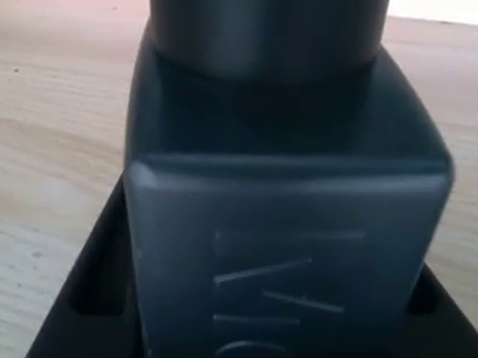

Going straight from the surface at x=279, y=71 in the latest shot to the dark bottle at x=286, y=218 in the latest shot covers 1.9 cm.
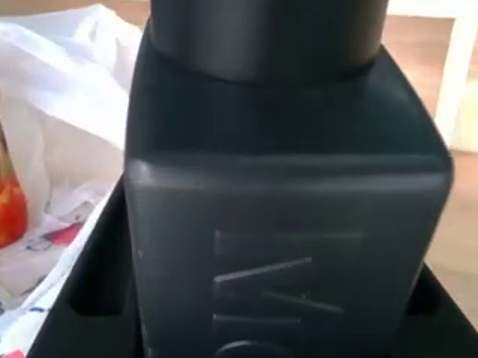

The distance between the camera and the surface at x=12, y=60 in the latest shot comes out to 37.7 cm.
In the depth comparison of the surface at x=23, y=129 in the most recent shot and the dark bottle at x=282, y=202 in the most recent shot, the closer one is the dark bottle at x=282, y=202 in the most recent shot.
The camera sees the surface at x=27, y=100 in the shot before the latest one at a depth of 25.7 cm.
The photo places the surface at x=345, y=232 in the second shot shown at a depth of 5.5 cm.
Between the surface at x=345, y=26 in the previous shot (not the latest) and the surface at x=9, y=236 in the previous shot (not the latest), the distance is 15.3 cm.
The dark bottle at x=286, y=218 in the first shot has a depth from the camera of 5.7 cm.
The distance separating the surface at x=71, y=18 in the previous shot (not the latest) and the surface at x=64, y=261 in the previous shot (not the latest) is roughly 25.0 cm.
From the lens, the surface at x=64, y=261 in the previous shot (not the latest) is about 16.5 cm away.
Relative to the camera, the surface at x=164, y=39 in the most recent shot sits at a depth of 6.4 cm.
